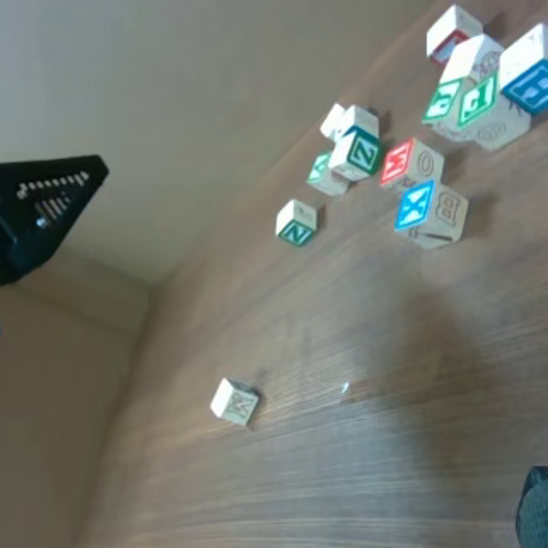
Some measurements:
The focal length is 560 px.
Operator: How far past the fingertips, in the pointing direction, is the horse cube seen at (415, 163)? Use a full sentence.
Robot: The fingertips would draw level with the horse cube seen at (415, 163) after a forward move of 12.4 inches.
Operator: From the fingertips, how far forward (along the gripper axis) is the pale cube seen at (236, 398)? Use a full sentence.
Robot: In the pointing direction, the distance still to close between the jaws and the pale cube seen at (236, 398) is 13.5 inches.
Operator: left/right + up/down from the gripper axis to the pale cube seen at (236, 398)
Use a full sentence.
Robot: The in-plane displacement from the gripper axis to the pale cube seen at (236, 398) amounts to 0.7 inches left and 8.9 inches down.
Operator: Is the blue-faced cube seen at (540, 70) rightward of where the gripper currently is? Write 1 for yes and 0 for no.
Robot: 1
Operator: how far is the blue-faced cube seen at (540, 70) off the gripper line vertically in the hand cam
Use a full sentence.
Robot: In the tool frame, the blue-faced cube seen at (540, 70)'s up/down displacement from the approach line is 2.2 inches up.
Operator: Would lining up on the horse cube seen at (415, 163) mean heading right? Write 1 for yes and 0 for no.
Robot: 1
